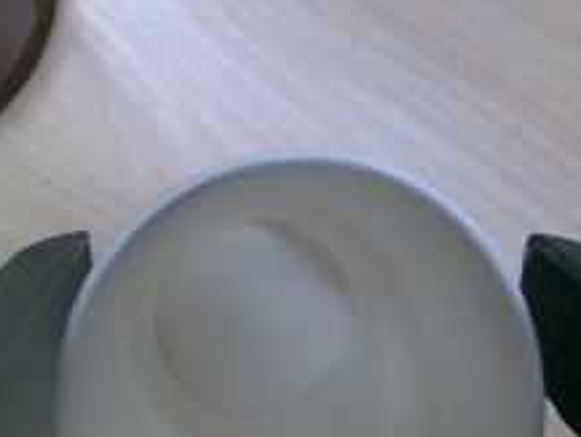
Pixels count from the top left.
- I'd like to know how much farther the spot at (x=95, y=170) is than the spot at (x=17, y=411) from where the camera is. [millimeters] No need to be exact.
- 96 millimeters
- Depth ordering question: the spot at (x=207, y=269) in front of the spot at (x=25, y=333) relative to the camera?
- No
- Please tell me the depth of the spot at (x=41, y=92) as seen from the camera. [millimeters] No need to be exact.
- 160 millimeters
